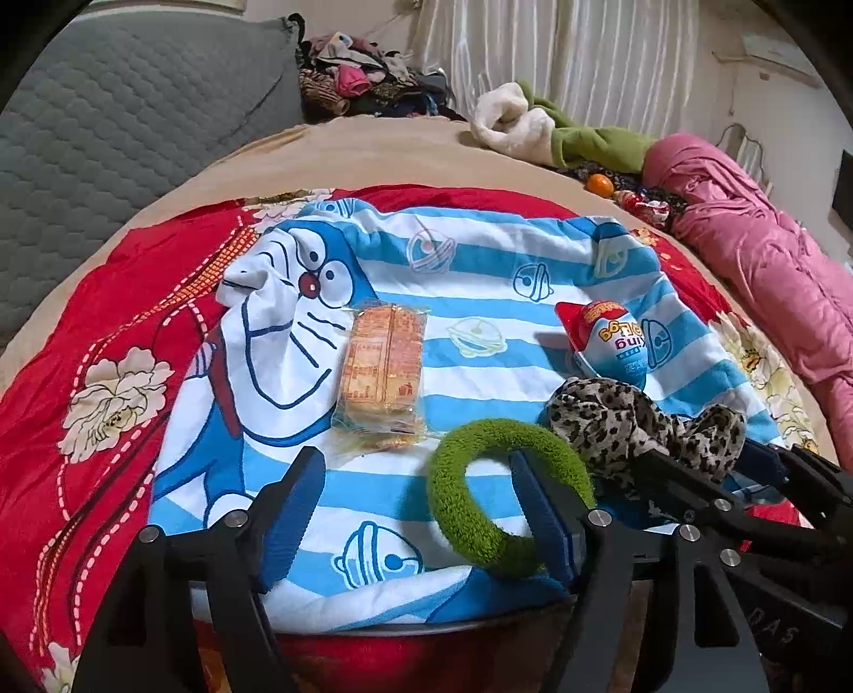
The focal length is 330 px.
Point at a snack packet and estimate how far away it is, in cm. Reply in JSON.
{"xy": [384, 373], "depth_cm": 15.6}
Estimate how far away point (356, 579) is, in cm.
10.4
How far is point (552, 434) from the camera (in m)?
0.145
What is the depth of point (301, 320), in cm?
20.9
